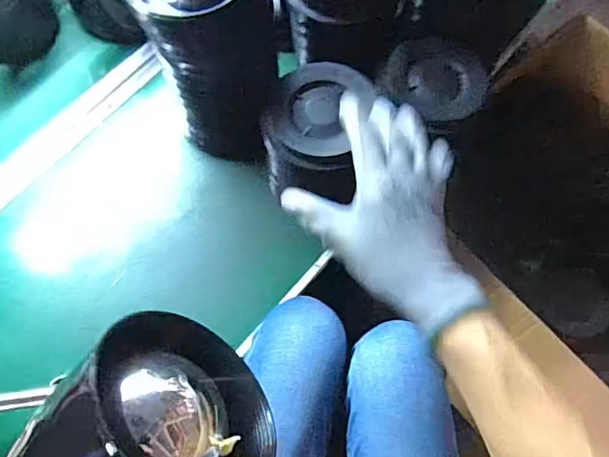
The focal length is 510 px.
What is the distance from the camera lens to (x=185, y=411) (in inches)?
12.75

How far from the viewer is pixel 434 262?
36.7 centimetres

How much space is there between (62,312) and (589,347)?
780mm

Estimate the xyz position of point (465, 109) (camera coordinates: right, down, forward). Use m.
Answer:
(0.169, -0.124, 0.547)

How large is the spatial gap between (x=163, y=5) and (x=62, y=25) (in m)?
0.33

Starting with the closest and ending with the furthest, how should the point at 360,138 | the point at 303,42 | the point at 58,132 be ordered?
the point at 360,138, the point at 303,42, the point at 58,132

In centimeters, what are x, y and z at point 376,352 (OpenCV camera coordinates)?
(7.0, 12.2, 49.9)

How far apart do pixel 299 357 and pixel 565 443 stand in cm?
24.6

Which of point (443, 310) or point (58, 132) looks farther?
point (58, 132)

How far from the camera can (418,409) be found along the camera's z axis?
47.1 centimetres

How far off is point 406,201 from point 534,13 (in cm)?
52.8

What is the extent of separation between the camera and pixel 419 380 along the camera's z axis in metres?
0.47

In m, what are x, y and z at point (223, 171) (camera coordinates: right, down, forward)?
(-0.101, -0.070, 0.644)

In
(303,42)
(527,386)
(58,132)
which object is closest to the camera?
(527,386)

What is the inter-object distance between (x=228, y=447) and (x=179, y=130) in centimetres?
54.0

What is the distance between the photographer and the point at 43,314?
56.5 centimetres

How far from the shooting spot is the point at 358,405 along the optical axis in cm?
50.2

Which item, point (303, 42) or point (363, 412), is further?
point (303, 42)

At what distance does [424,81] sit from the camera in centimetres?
55.9

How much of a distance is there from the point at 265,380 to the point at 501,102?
64.4 cm

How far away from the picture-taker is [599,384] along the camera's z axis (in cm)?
61.6

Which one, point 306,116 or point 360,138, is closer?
point 360,138

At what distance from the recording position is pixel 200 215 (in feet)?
2.06
